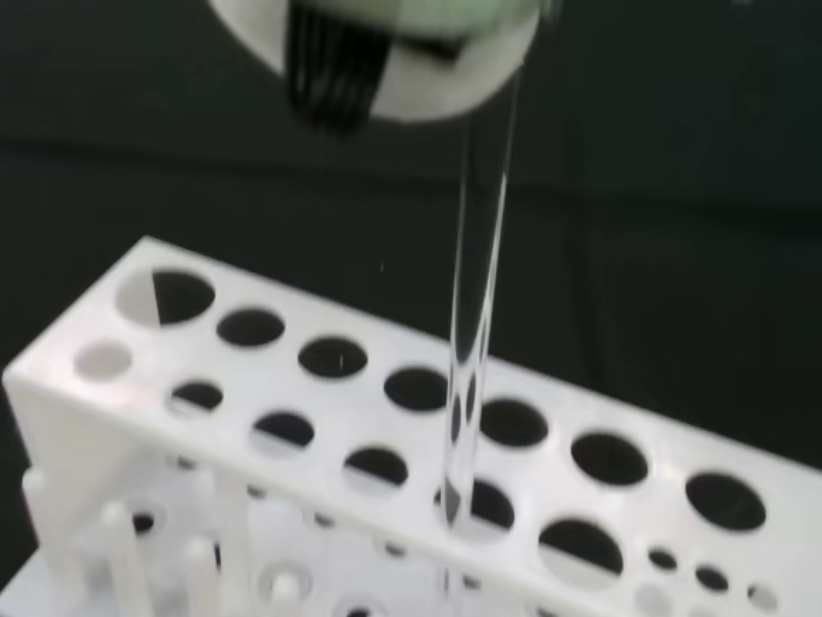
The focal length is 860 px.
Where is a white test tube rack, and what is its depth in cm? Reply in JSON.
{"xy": [644, 525], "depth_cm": 22.5}
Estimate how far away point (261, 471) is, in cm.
22.9
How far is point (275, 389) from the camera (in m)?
0.25
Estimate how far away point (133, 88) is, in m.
0.53
